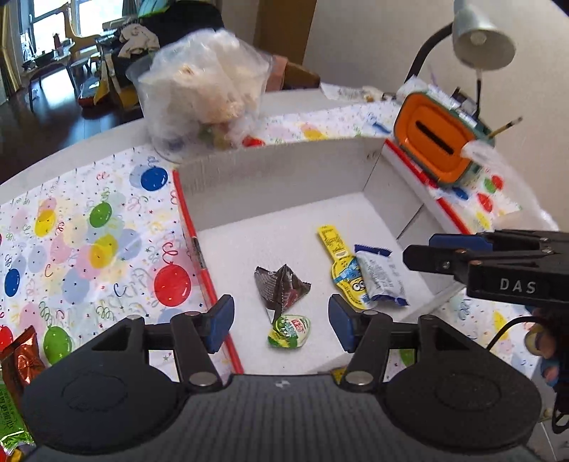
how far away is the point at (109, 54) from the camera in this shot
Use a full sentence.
The picture puts the point at (109, 54) at a depth of 1137 millimetres.

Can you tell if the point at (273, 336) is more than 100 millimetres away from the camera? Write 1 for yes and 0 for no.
1

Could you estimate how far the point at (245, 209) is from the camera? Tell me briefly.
The point at (245, 209) sits 329 millimetres from the camera.

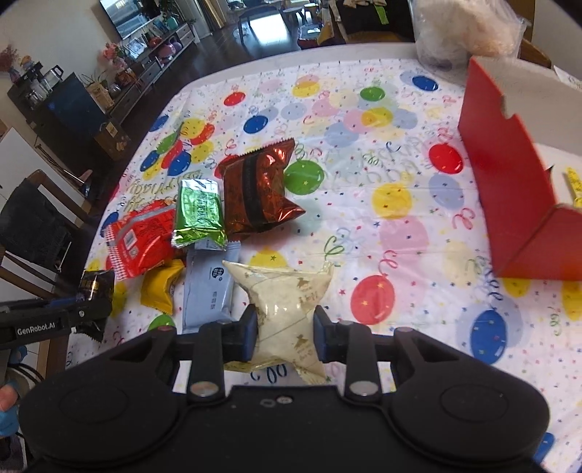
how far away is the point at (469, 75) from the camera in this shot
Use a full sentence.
The picture puts the point at (469, 75) at a depth of 201 millimetres.

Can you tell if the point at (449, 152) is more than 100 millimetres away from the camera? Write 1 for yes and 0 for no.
1

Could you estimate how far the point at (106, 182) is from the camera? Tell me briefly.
The point at (106, 182) sits 1781 millimetres from the camera.

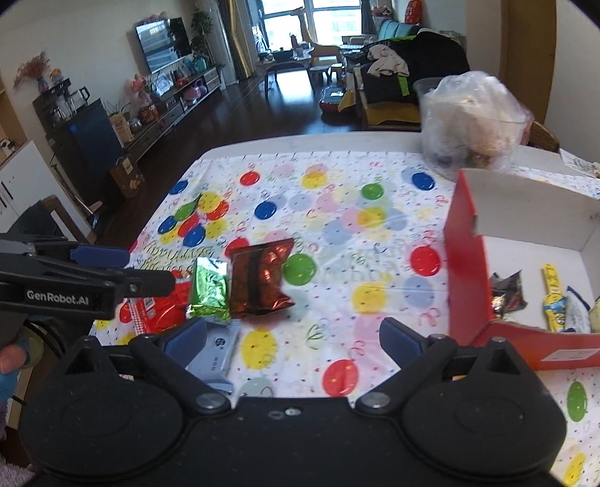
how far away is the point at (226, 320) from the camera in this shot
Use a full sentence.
The picture puts the point at (226, 320) at a depth of 289 millimetres.

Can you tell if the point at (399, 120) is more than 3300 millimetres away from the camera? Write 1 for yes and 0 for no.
0

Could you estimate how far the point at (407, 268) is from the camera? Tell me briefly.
The point at (407, 268) sits 339 millimetres from the camera.

